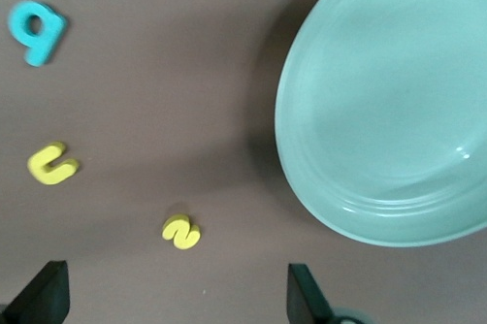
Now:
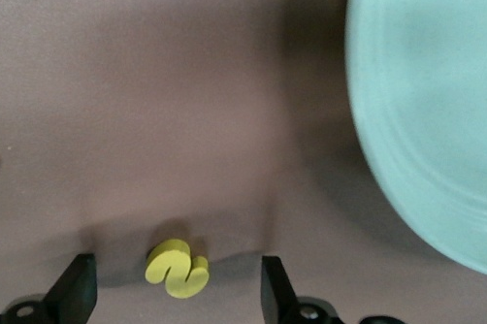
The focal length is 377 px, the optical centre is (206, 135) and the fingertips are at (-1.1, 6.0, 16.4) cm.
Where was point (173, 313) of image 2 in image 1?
[177, 259]
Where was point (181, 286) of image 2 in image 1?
[183, 242]
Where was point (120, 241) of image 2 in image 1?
[149, 213]
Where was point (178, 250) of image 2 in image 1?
[183, 220]
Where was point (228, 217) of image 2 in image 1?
[212, 200]
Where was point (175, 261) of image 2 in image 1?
[180, 226]
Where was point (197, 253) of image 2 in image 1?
[193, 222]
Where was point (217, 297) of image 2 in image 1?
[204, 249]
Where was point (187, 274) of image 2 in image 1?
[187, 234]
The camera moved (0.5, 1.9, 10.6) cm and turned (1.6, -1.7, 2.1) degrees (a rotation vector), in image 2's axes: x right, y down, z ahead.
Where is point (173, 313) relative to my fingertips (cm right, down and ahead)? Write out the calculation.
Match in image 1: (177, 259)
Lens distortion: small
Corrected for the turn = (177, 259) rotated by (-1.6, 1.7, -2.1) degrees = (193, 271)
Disparity in y = 271 - 313 = -42 px
Pixels from centre = 271 - 135 = 136 px
Depth = (focal length · move down - pixels from centre · move ahead) / disparity = (377 · 1.9 - 136 · 10.6) / (-42) = (716.3 - 1441.6) / (-42) = -725.3 / (-42) = 17.3 cm
Right of the camera = (x - centre x) · depth / focal length = (173 - 206) · 17.3 / 377 = -1.5 cm
Down from the camera = (y - centre y) · depth / focal length = (313 - 135) · 17.3 / 377 = 8.2 cm
Offset = (right, down, depth) - fingertips = (-1.5, 8.2, 17.3) - (-1.1, 6.0, 16.4) = (-0.4, 2.2, 0.9) cm
Between the fingers? no
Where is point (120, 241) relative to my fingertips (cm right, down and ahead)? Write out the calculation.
Match in image 1: (149, 213)
Lens distortion: small
Corrected for the turn = (149, 213) rotated by (-1.6, 1.7, -2.1) degrees = (163, 226)
Disparity in x = 163 - 120 = 43 px
Pixels from centre = 163 - 206 = -43 px
Depth = (focal length · move right - pixels from centre · move ahead) / disparity = (377 · 0.5 - (-43) · 10.6) / 43 = (188.5 - (-455.8)) / 43 = 644.3 / 43 = 15.0 cm
Right of the camera = (x - centre x) · depth / focal length = (120 - 206) · 15.0 / 377 = -3.4 cm
Down from the camera = (y - centre y) · depth / focal length = (241 - 135) · 15.0 / 377 = 4.2 cm
Offset = (right, down, depth) - fingertips = (-3.4, 4.2, 15.0) - (-1.1, 6.0, 16.4) = (-2.3, -1.8, -1.4) cm
Between the fingers? no
